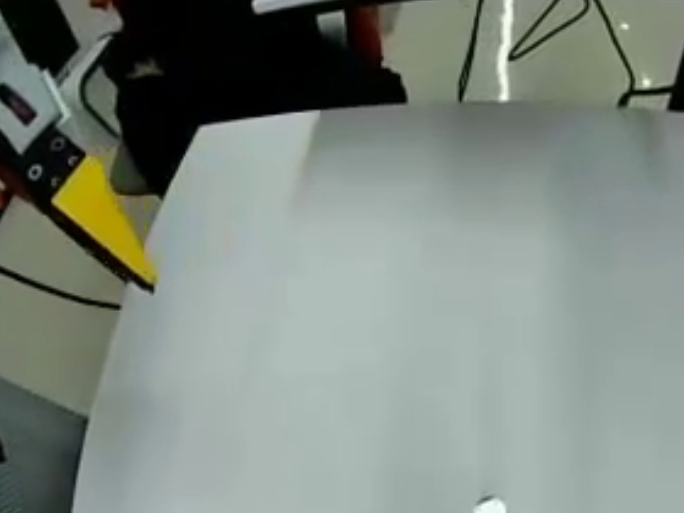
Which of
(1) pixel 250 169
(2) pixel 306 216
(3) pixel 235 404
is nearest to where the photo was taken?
(3) pixel 235 404

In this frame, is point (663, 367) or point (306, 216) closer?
point (663, 367)

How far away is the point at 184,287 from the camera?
1.036 feet

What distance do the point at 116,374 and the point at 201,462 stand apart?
0.288 ft

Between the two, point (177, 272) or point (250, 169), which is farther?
point (250, 169)

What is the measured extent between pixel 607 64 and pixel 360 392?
177.0 cm

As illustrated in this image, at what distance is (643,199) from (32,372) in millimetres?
1734

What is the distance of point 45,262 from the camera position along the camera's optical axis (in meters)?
1.681

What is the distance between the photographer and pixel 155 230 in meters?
0.355

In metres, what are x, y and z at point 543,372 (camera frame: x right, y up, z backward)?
(0.095, -0.055, -0.228)

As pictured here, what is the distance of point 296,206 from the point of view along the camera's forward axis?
33.1cm

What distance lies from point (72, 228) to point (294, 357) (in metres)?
0.142

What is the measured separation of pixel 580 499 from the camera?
0.619ft

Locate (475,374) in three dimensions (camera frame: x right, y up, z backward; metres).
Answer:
(0.063, -0.057, -0.237)

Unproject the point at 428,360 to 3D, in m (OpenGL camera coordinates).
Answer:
(0.042, -0.051, -0.248)

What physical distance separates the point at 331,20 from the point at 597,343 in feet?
2.757

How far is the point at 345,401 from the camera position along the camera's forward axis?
24.6cm

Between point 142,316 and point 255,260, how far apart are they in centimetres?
8.2

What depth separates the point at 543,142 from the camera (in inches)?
12.52

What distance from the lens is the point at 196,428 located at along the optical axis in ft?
0.844

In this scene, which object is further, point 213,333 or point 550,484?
point 213,333

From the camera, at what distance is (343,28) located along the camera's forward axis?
0.914m

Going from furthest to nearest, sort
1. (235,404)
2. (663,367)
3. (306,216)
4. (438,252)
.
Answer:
(306,216) → (438,252) → (235,404) → (663,367)
